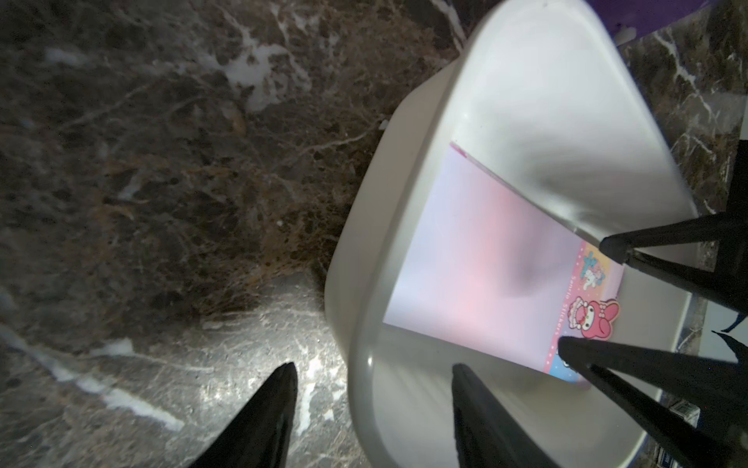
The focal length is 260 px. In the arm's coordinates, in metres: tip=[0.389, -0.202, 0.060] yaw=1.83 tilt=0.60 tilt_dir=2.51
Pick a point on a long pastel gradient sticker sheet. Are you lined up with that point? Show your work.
Long pastel gradient sticker sheet: at (497, 272)
Spot straight below the gripper: (327, 323)
Gap right in the picture ≈ 0.112 m
Gap up in the picture ≈ 0.015 m
Picture right, in the arm's axes = (cos(yaw), sin(yaw)) = (cos(1.83), sin(1.83)) = (-0.256, 0.967)
Picture up, in the arm's axes = (-sin(yaw), cos(yaw)) = (-0.967, -0.256)
Move = gap right × picture right + gap up × picture up = 0.112 × (-0.256, 0.967) + 0.015 × (-0.967, -0.256) = (-0.043, 0.104) m
Target = tip + move = (0.389, -0.202) + (-0.043, 0.104) = (0.346, -0.098) m
Length of the move = √((-0.043)² + 0.104²) = 0.113 m
Lined up (within 0.02 m)? 0.113 ≥ 0.02, so no
